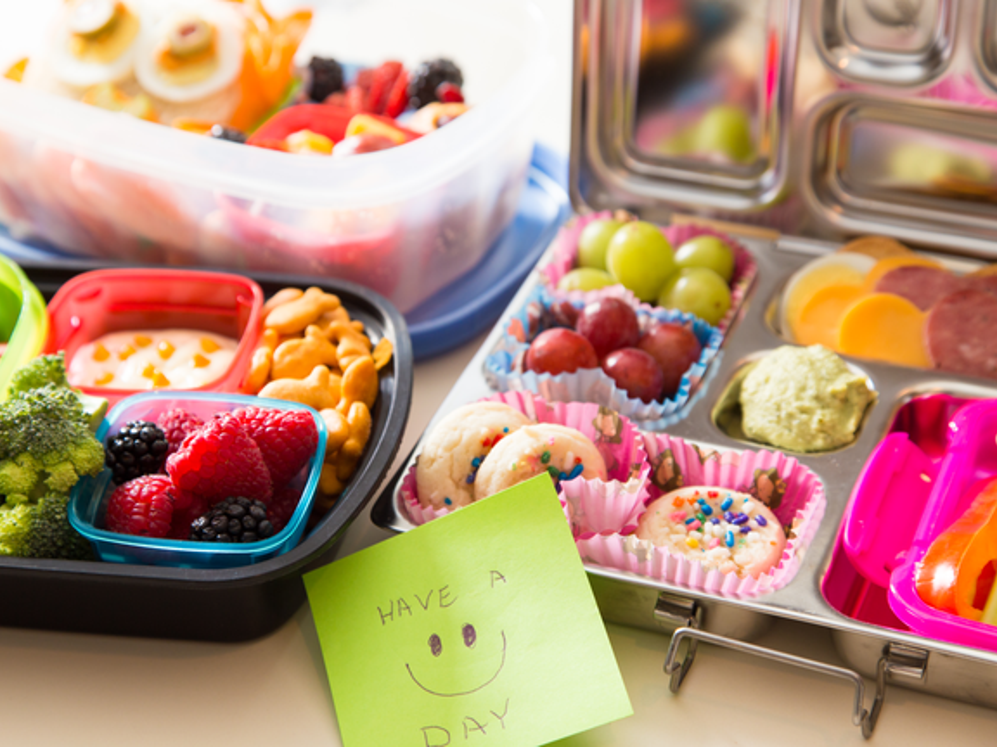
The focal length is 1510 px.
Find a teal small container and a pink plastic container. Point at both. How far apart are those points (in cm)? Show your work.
Teal small container: pixel (186, 550), depth ≈ 45.7 cm
Pink plastic container: pixel (916, 516), depth ≈ 51.1 cm
Difference in the image plane ≈ 23.8 cm
Depth difference = 51.1 - 45.7 = 5.4 cm
Total distance = sqrt(difference in the image plane^2 + depth difference^2) = sqrt(23.8^2 + 5.4^2) = 24.4 cm
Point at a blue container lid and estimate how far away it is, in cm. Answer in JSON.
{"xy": [426, 317], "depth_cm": 63.6}
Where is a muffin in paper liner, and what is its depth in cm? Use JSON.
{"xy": [717, 472], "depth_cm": 51.8}
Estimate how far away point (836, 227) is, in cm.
62.6
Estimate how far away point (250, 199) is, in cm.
61.0
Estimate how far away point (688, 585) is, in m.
0.466
